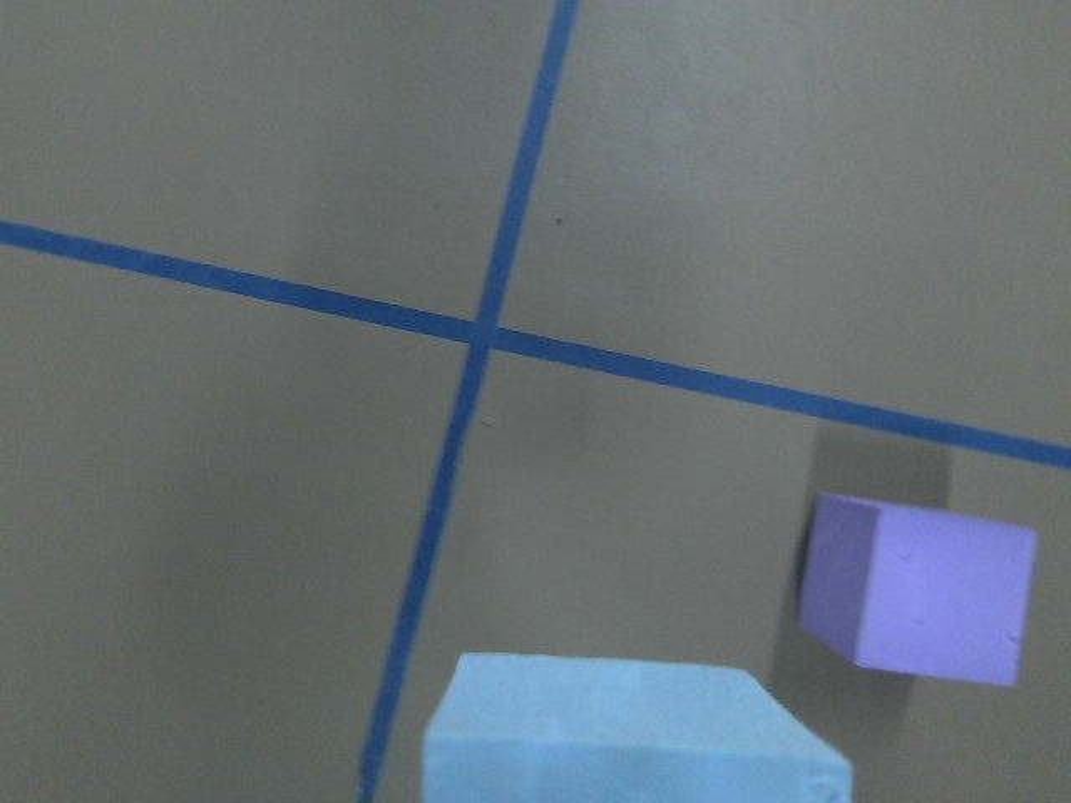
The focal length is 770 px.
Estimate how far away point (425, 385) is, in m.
0.341
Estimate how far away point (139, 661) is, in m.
0.333
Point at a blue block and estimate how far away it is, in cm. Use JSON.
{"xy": [628, 736], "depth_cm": 11.7}
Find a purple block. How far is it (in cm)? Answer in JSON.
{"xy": [919, 586], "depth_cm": 28.4}
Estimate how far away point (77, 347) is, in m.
0.336
